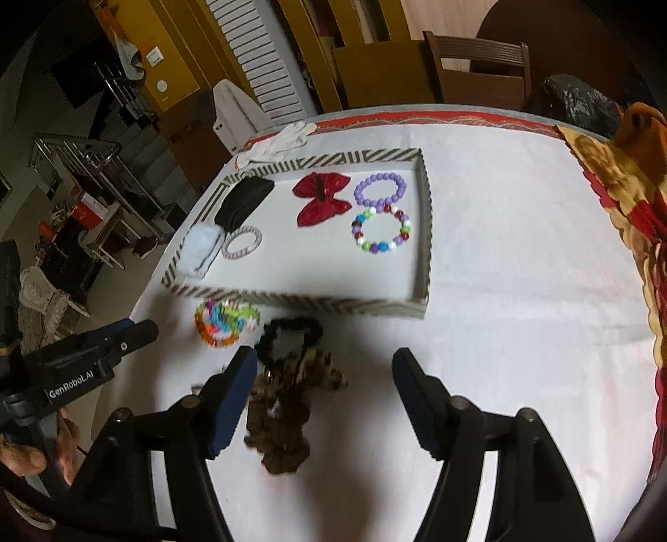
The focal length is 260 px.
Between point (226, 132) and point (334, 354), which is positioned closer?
point (334, 354)

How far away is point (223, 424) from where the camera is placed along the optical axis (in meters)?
0.07

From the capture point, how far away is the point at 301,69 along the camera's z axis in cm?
86.6

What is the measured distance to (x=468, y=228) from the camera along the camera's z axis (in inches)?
9.66

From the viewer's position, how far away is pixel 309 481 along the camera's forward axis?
16.5 centimetres

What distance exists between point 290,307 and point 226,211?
201 mm

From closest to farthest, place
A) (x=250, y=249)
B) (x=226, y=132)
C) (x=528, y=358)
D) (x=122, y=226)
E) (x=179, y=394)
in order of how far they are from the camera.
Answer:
(x=528, y=358) < (x=179, y=394) < (x=250, y=249) < (x=226, y=132) < (x=122, y=226)

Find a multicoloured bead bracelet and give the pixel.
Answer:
(382, 232)

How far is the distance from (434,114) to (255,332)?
1.715 feet

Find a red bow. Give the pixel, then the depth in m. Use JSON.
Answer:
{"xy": [321, 198], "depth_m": 0.310}

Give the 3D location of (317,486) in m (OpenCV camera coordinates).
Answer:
(-0.004, 0.165, 0.162)

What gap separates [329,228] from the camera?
0.30 m

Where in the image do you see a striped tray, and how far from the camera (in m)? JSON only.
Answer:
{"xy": [292, 299], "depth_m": 0.229}

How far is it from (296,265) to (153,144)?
309.1 centimetres

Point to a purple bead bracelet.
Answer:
[379, 190]

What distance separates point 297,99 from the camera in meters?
0.90

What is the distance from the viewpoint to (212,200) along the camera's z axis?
0.38m

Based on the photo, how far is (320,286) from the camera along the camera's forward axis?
26.2cm

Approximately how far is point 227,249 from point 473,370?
331 mm

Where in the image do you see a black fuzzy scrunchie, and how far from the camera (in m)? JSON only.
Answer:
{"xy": [288, 334], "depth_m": 0.244}

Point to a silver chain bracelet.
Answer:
[242, 242]

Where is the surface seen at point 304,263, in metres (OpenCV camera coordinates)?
(-0.021, -0.024, 0.286)

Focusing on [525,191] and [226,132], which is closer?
[525,191]
